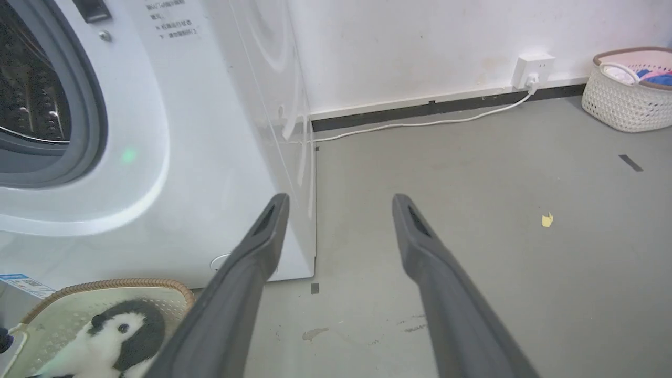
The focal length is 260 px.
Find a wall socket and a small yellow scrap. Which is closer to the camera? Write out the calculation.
Wall socket: at (535, 63), depth: about 72.3 cm
Small yellow scrap: at (547, 219), depth: about 54.1 cm
Depths: 54.1 < 72.3
Closer: small yellow scrap
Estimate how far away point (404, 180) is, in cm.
67.2
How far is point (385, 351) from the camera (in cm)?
41.8
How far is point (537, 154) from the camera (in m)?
0.671
